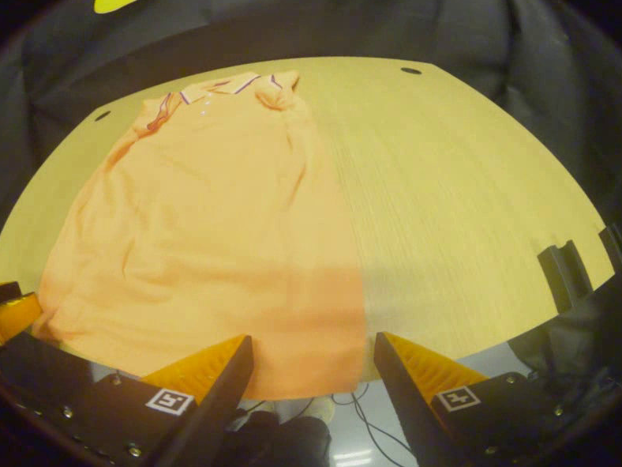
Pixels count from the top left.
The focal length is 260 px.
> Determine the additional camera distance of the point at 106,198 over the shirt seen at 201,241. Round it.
about 4 centimeters
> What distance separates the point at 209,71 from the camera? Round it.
about 56 centimeters
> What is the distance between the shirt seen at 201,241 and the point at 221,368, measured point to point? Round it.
about 13 centimeters
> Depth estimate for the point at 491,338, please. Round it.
about 15 centimeters
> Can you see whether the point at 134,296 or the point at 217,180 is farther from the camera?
the point at 217,180
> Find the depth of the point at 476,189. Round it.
about 24 centimeters
